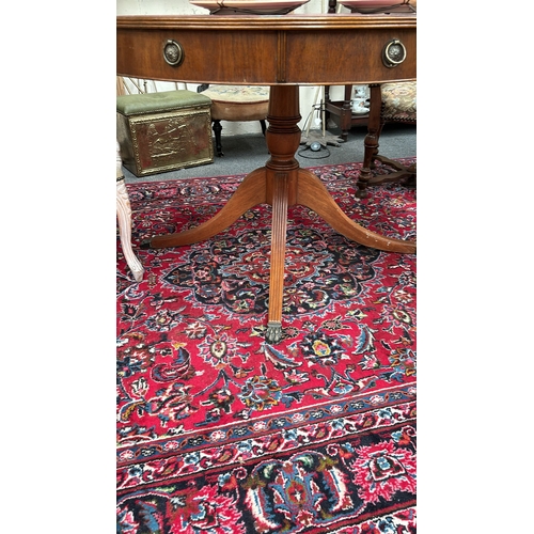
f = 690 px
[request] Is the turned table leg at [280, 190] in front of pixel [361, 458], as seen from the camera?
[reply] No
[request] So how far away from us is pixel [312, 423] in this picture, in m?
[reply] 1.54
[request] Check whether the distance from the camera to the mahogany drum table at [283, 74] exceeds 0.93 m.
[reply] Yes
[request] Estimate how far from the lens the brass embossed coal box at [163, 130] is. Use m.
[reply] 2.91
[request] Give me the depth of pixel [287, 458]. Use m.
[reply] 1.47
[request] Say the depth of the carved wooden chair leg at [126, 222]. Use m.
[reply] 1.95
